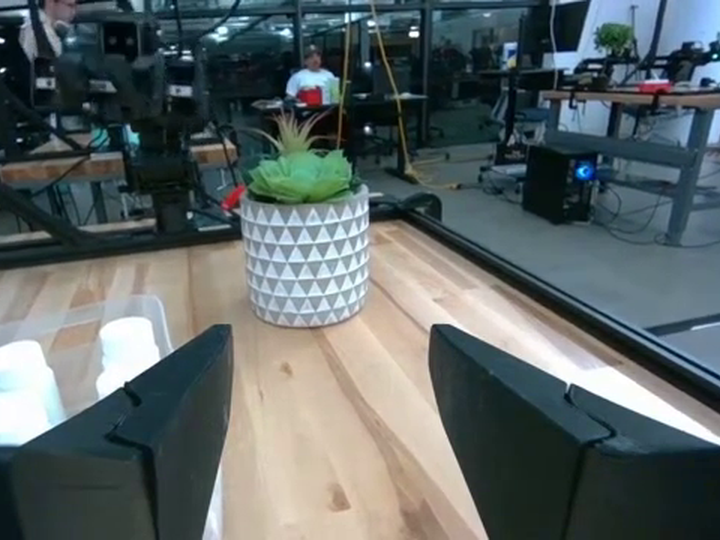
**Robot self-check: advance 30 centimeters in gripper direction; still short of the bottle @ (17, 369)?**
No.

**Which direction and how far sideways to align the fingertips with the bottle @ (17, 369) in centimeters? Just the number. Use signs: + is left.**
+17.1

**How far should the fingers shift up or down, in the wrist frame, to be in line with the bottle @ (17, 369) in centimeters? Just the number. Positive means up.**
-9.7

